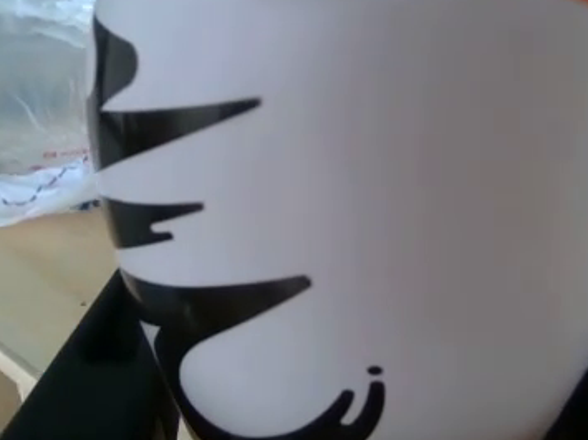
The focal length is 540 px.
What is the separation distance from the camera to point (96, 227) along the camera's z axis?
17.08 inches

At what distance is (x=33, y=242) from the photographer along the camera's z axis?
1.358 feet

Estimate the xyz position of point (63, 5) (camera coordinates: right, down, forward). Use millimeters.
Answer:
(-221, -207, 533)

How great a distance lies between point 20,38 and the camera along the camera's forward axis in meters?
0.54

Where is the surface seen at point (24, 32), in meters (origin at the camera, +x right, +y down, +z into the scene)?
(-0.259, -0.181, 0.533)

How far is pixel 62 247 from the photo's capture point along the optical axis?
0.41m

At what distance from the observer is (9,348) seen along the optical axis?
1.082 ft

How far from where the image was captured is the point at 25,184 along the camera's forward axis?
0.42m

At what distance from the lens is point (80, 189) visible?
42.3cm

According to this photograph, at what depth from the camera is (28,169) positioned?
50.3 cm

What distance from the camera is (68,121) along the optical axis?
0.58 m
